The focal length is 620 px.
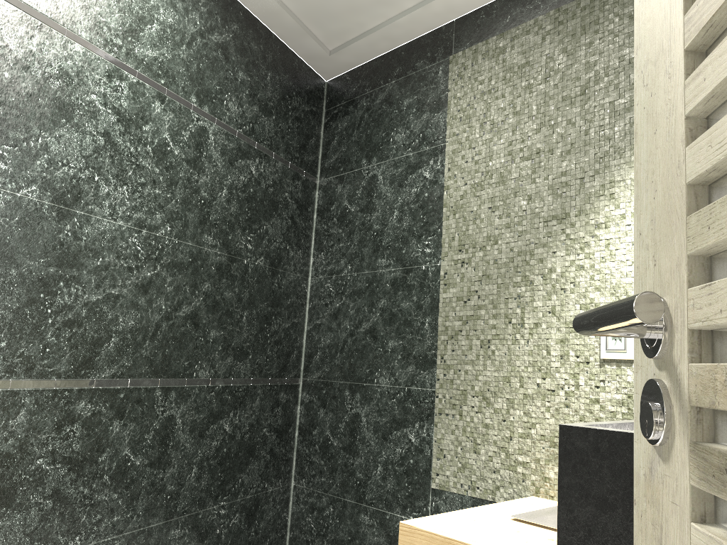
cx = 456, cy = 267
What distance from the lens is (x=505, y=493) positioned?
233 cm

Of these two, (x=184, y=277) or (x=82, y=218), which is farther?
(x=184, y=277)

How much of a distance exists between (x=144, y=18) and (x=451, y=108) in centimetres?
128

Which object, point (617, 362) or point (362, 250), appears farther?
point (362, 250)

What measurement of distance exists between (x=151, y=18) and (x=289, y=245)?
1.26 m

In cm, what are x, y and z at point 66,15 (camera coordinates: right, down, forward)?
(-127, -82, 201)

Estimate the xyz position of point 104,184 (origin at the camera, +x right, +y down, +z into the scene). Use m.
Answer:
(-1.22, -0.29, 2.15)

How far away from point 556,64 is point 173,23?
1.53m

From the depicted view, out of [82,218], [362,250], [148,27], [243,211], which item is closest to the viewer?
[82,218]

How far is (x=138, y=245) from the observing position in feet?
7.53

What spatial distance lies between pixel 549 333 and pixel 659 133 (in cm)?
171

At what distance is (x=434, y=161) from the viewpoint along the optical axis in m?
2.88

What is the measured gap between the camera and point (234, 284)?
2831mm

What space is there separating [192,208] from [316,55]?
4.06 feet

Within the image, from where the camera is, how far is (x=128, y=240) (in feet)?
7.39

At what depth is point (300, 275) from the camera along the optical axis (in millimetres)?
3374

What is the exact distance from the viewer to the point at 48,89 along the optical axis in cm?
195

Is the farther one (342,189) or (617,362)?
(342,189)

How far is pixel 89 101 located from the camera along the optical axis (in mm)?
2097

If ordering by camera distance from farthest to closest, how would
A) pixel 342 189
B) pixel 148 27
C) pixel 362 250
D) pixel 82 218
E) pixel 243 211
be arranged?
pixel 342 189
pixel 362 250
pixel 243 211
pixel 148 27
pixel 82 218

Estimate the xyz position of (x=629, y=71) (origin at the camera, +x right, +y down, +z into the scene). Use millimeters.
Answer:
(621, -706, 2226)

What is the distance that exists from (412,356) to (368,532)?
0.83 meters

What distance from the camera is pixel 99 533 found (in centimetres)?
213
